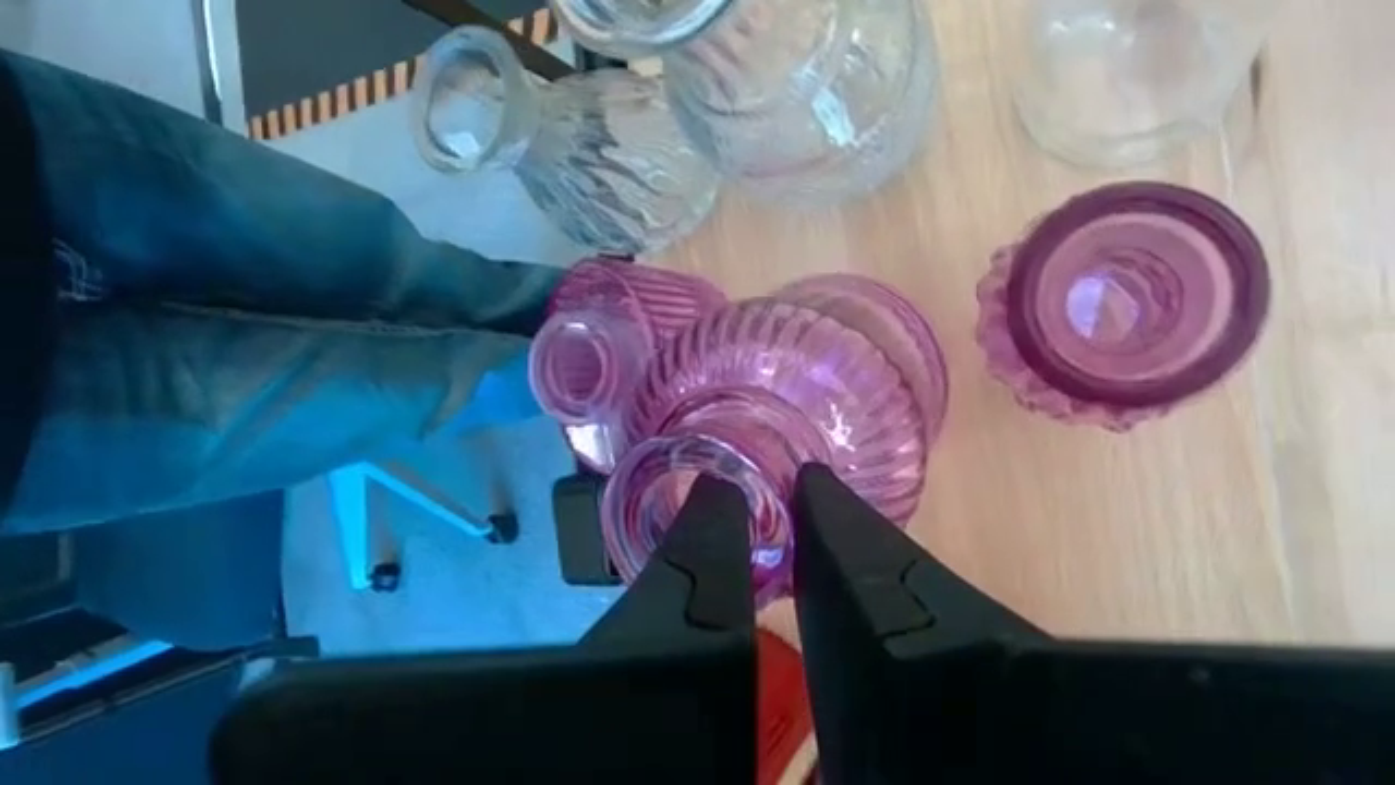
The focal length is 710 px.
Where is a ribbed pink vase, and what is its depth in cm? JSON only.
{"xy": [622, 306], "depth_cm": 21.0}
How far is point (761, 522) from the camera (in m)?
0.091
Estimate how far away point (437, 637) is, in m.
1.534
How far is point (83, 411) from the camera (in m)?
0.538
